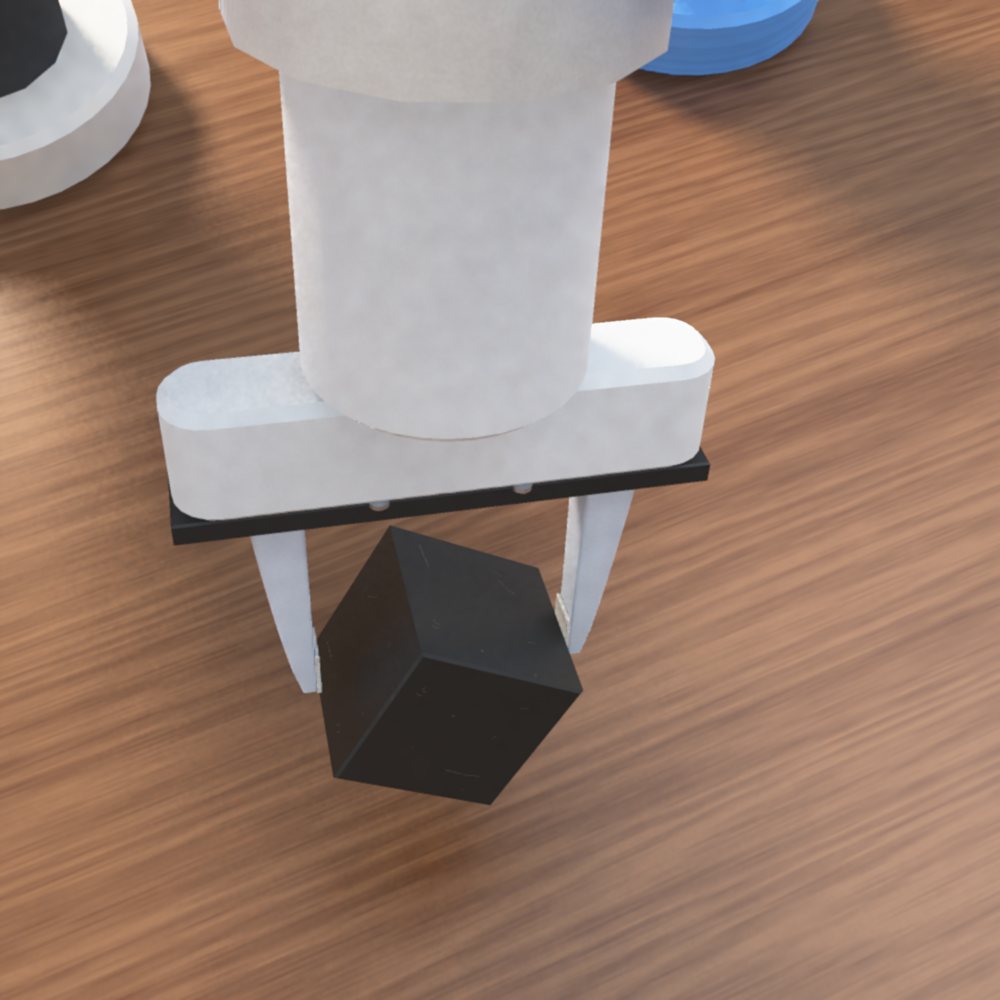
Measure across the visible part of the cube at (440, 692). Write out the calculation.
True size ≈ 6.7 cm
Edge pixels: (413, 791), (481, 552)
Size in pixels = √((481 − 413)² + (791 − 552)²) = 248 px
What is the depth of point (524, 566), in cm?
36.6
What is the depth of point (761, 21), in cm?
58.7
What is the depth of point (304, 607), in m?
0.317
